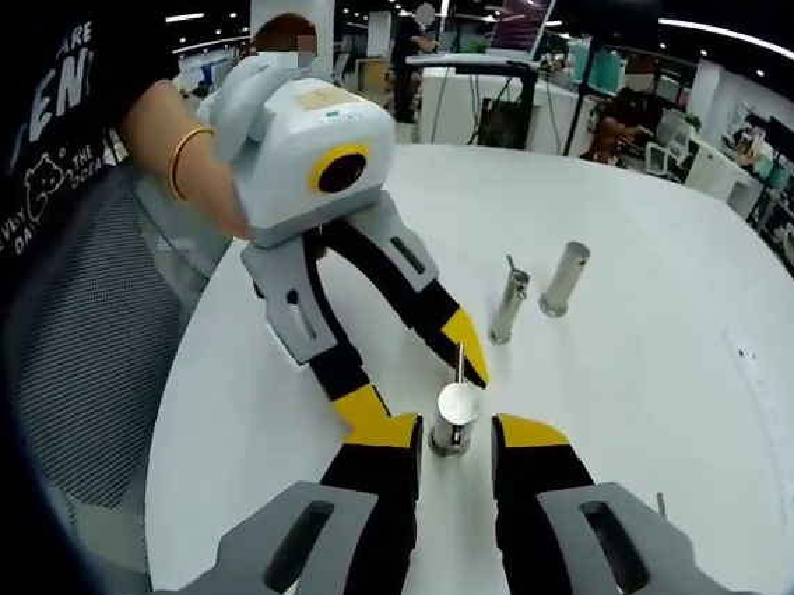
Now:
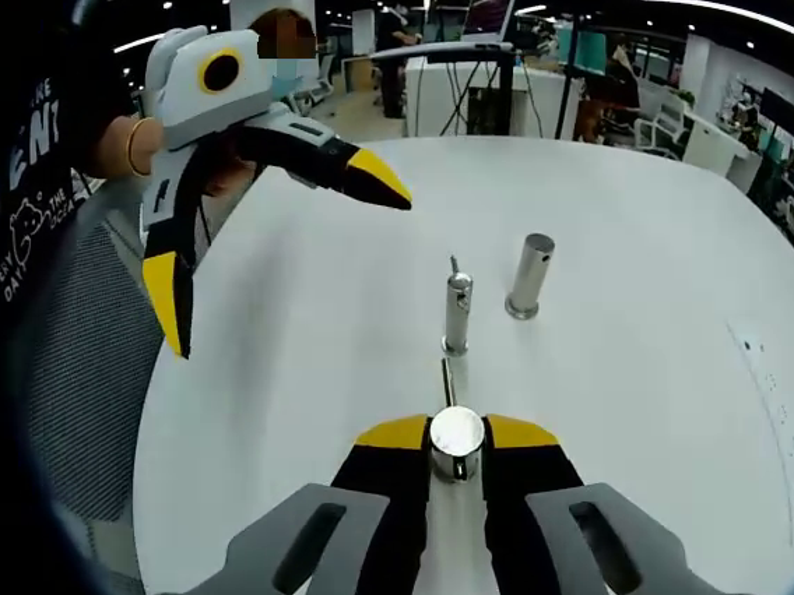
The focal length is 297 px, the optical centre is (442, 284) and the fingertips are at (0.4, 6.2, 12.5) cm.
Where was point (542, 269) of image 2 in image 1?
[577, 273]
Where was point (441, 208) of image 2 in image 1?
[462, 215]
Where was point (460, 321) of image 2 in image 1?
[512, 311]
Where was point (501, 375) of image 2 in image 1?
[531, 368]
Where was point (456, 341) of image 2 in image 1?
[502, 330]
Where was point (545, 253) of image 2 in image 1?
[582, 259]
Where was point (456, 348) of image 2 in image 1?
[500, 336]
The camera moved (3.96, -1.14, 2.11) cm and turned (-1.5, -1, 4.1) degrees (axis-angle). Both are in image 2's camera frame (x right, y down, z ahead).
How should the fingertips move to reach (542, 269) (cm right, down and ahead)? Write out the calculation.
Same point in image 1: (577, 273)
Lens distortion: too large to triangulate
Depth ≈ 18.3 cm
Right of the camera ≈ 6.5 cm
Down from the camera ≈ -1.0 cm
Offset = (right, down, depth) - fingertips = (6.5, -1.0, 18.3) - (0.4, 6.2, 12.5) = (6.1, -7.2, 5.8) cm
Would the fingertips close on that exact spot? no
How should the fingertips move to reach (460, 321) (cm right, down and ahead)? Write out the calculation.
Same point in image 1: (512, 311)
Lens distortion: small
Without the rotation = (512, 311) rotated by (1.5, 1, -4.1) degrees = (519, 298)
Shift in x = 519 - 460 = 59 px
Pixels from centre = 519 - 442 = 77 px
Depth = (focal length · move right - pixels from centre · move ahead) / shift = (297 · 3.96 - 77 · 2.11) / 59 = (1176.12 - 162.47) / 59 = 1013.65 / 59 = 17.2 cm
Right of the camera = (x - centre x) · depth / focal length = (460 - 442) · 17.2 / 297 = 1.0 cm
Down from the camera = (y - centre y) · depth / focal length = (321 - 284) · 17.2 / 297 = 2.1 cm
Offset = (right, down, depth) - fingertips = (1.0, 2.1, 17.2) - (0.4, 6.2, 12.5) = (0.6, -4.1, 4.7) cm
Would the fingertips close on that exact spot? no
